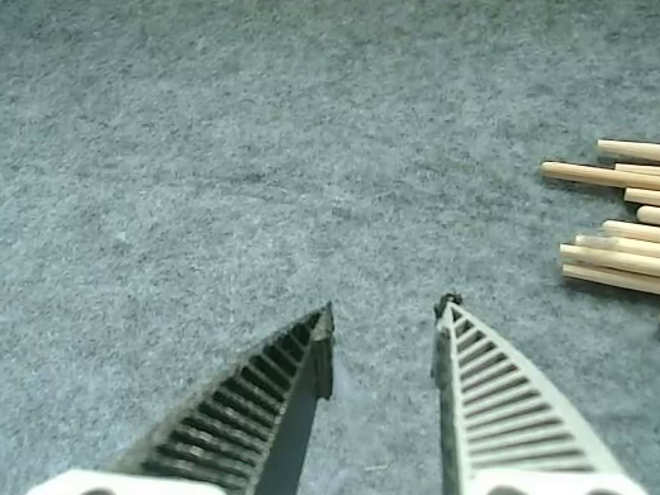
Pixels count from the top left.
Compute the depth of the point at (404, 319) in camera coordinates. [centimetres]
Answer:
18.7 cm
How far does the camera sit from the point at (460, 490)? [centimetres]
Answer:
7.3 cm
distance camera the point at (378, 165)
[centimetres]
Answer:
21.8 cm
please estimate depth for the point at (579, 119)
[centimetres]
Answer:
20.7 cm
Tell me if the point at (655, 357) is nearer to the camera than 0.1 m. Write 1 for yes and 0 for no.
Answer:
0
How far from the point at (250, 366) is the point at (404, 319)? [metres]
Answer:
0.088 m
